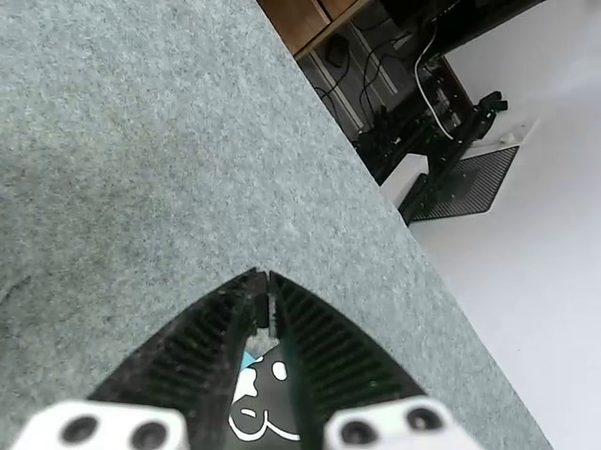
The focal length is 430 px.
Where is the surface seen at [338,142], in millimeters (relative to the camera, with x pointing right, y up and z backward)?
(42, 74, -408)

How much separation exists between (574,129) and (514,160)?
159 millimetres

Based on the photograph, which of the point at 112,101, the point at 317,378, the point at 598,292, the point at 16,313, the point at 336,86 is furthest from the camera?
the point at 336,86

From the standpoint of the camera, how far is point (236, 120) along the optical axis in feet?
1.157

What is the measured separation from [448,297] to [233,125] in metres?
0.291

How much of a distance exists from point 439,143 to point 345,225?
1.173 meters

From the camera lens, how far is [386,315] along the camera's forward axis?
16.26 inches

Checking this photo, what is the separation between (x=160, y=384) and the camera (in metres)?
0.086

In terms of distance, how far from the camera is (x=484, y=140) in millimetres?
1416

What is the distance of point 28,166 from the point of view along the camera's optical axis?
270mm

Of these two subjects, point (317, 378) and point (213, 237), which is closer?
point (317, 378)

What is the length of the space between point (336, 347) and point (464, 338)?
412 millimetres

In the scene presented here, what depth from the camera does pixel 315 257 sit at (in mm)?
377

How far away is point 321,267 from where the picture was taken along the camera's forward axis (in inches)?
14.91

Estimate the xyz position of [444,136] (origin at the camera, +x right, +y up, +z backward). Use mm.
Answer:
(517, 290, -1478)

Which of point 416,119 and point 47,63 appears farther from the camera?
point 416,119

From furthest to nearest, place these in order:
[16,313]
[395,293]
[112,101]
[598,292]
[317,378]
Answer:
1. [598,292]
2. [395,293]
3. [112,101]
4. [16,313]
5. [317,378]

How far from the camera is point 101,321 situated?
0.279 meters

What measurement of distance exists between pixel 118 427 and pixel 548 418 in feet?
2.324

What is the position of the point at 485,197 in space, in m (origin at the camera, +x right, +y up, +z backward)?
(0.507, 0.061, -1.136)

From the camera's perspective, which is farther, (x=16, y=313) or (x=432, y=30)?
(x=432, y=30)

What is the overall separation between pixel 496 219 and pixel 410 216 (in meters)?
0.246

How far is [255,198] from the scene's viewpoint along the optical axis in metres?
0.353
